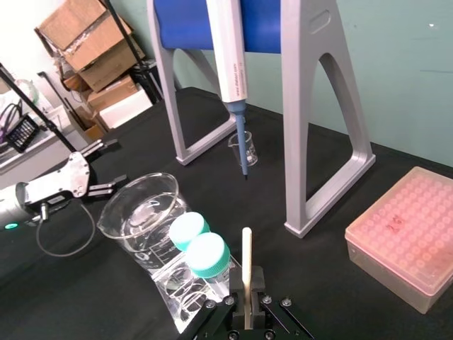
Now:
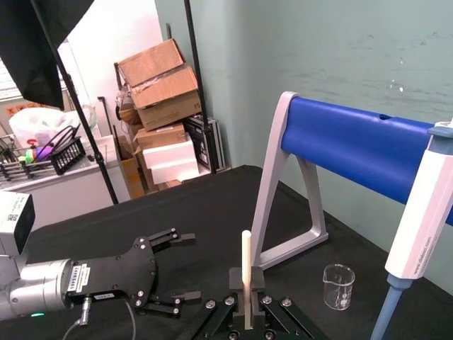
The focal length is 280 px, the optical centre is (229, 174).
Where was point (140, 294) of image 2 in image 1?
[81, 188]
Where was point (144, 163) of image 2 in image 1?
[106, 125]
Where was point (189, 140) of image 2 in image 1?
[140, 89]
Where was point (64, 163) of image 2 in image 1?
[22, 142]
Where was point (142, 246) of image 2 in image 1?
[76, 159]
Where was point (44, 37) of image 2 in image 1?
out of view
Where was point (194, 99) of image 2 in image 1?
[132, 46]
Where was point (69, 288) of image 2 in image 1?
[25, 200]
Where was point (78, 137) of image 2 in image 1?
[25, 113]
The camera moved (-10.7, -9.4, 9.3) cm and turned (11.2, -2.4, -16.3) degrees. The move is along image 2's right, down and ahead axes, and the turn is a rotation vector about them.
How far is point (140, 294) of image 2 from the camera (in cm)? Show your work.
In image 1: (81, 188)
Lens distortion: small
With the camera's turn undone = (81, 188) rotated by (-11.2, 2.4, 16.3) degrees = (88, 202)
Shift in y = 202 − 294 = -92 px
Pixels from centre = 202 − 174 = 28 px
Depth = (focal length × move down − pixels from centre × move ahead) ÷ shift = (280 × (-9.4) − 28 × 9.3) ÷ (-92) = (-2632 − 260.4) ÷ (-92) = -2892.4 ÷ (-92) = 31.4 cm
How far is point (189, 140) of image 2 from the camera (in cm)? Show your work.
In image 1: (140, 89)
Lens distortion: small
With the camera's turn undone = (140, 89) rotated by (-11.2, 2.4, 16.3) degrees = (175, 128)
Shift in x = 175 − 189 = -14 px
Pixels from centre = 175 − 229 = -54 px
Depth = (focal length × move right − pixels from centre × move ahead) ÷ shift = (280 × (-10.7) − (-54) × 9.3) ÷ (-14) = (-2996 − (-502.2)) ÷ (-14) = -2493.8 ÷ (-14) = 178.1 cm
